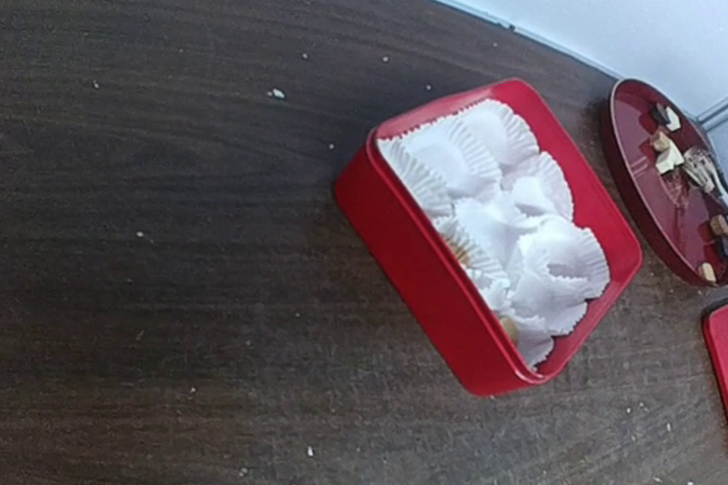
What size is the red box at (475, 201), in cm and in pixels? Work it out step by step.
True size: about 18.9 cm
Endpoints: (413, 111), (576, 350)
Size in pixels = sqrt((576 - 413)^2 + (350 - 111)^2) = 289 px
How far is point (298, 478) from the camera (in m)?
0.245
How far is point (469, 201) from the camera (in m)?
0.350
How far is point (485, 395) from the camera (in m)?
0.326
